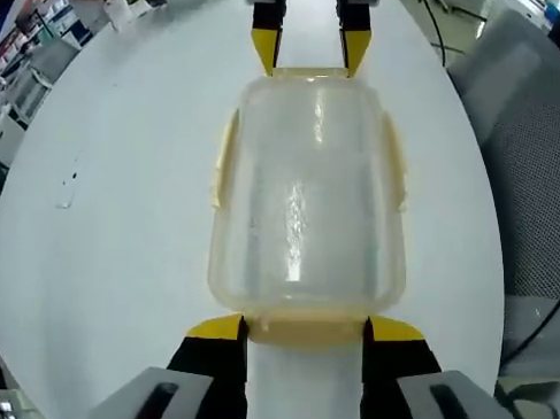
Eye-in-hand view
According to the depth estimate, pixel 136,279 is 22.4 cm from the camera.
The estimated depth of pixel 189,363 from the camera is 6.9 cm.
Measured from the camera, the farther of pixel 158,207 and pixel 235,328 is pixel 158,207.
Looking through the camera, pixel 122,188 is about 26.7 cm away.
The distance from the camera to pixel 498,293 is 16.3 cm.
